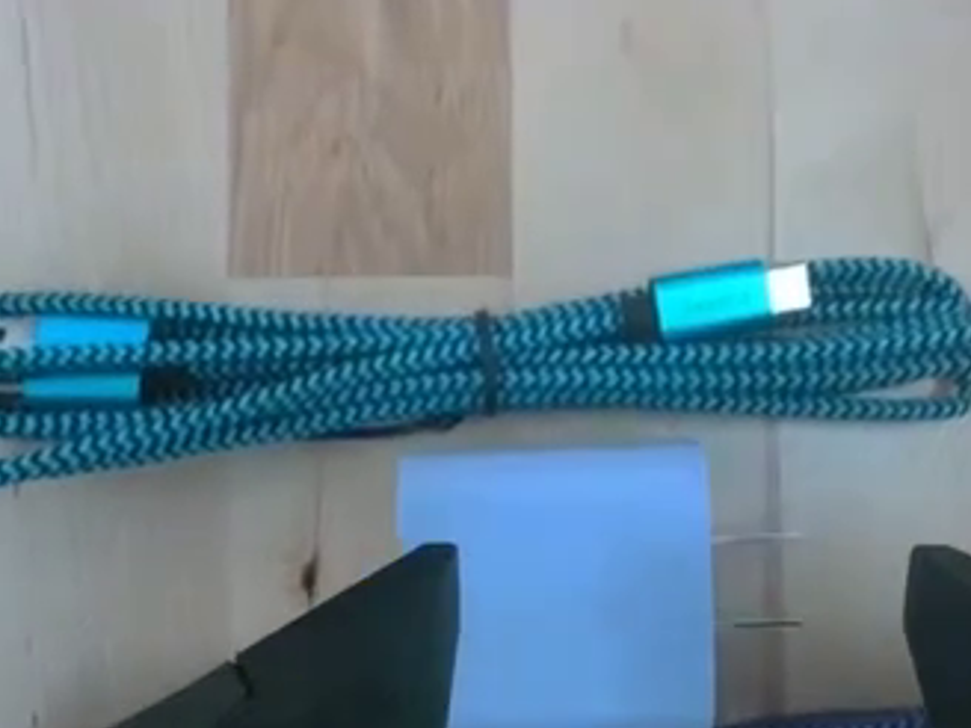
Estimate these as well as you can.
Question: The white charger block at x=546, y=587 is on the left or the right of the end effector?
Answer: Left.

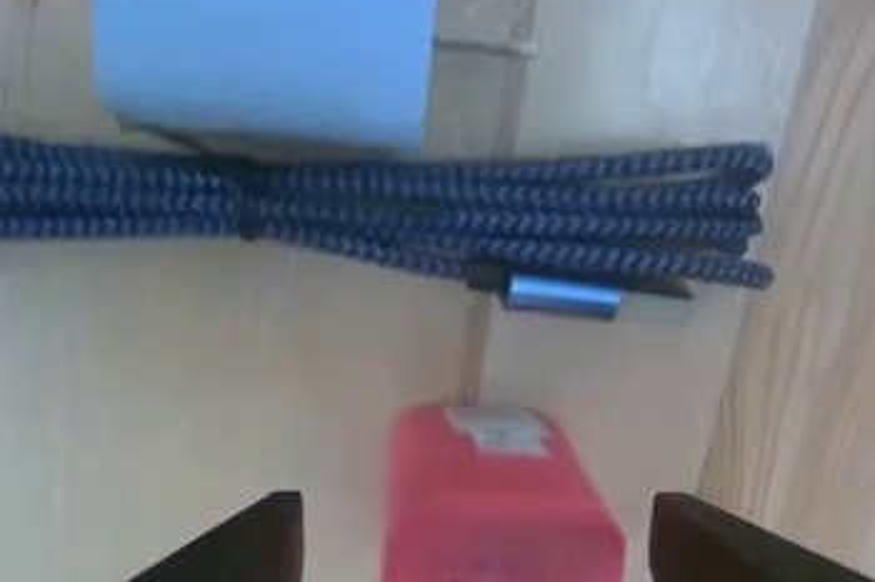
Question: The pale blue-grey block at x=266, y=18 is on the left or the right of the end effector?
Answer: Left.

